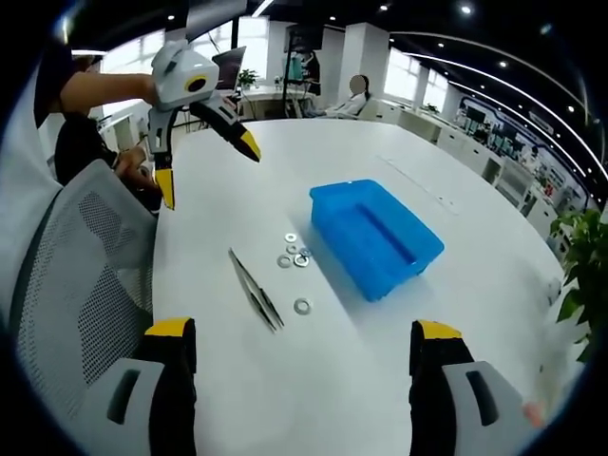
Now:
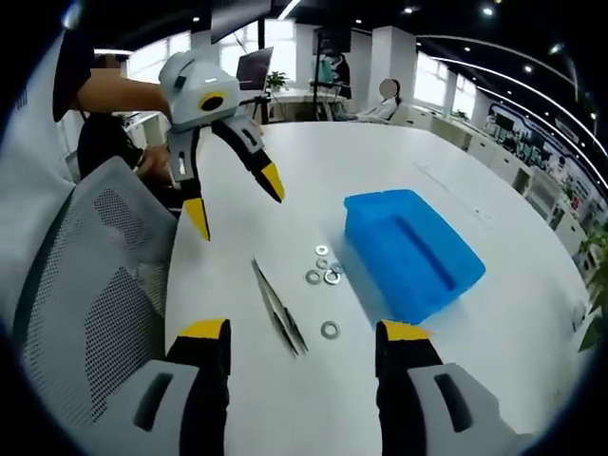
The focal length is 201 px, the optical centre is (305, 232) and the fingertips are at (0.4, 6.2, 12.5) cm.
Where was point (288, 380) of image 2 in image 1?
[268, 354]
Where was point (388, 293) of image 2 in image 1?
[353, 272]
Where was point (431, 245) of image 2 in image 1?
[393, 229]
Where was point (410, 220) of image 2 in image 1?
[372, 207]
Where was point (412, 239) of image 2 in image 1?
[375, 224]
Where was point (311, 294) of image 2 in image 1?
[283, 275]
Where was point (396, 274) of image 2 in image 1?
[358, 252]
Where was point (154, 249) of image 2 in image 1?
[137, 249]
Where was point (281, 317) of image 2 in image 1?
[258, 297]
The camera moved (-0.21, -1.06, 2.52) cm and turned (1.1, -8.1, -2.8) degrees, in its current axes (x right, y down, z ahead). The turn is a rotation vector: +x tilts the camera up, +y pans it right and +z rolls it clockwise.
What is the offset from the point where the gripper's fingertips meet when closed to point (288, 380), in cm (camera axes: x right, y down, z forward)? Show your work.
Match in image 1: (268, 354)
Lens distortion: too large to triangulate
Depth by eye: about 13.8 cm
Right of the camera: about -1.5 cm
Down from the camera: about 12.7 cm
From the fingertips = (right, down, depth) - fingertips = (-1.5, 12.7, 13.8) - (0.4, 6.2, 12.5) = (-1.9, 6.5, 1.3) cm
If I closed now, would that point be between the fingertips? no
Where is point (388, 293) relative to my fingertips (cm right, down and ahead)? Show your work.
Match in image 1: (353, 272)
Lens distortion: too large to triangulate
Depth by eye: about 19.3 cm
Right of the camera: about 8.7 cm
Down from the camera: about 6.4 cm
From the fingertips = (right, down, depth) - fingertips = (8.7, 6.4, 19.3) - (0.4, 6.2, 12.5) = (8.3, 0.2, 6.8) cm
If I closed now, would that point be between the fingertips? no
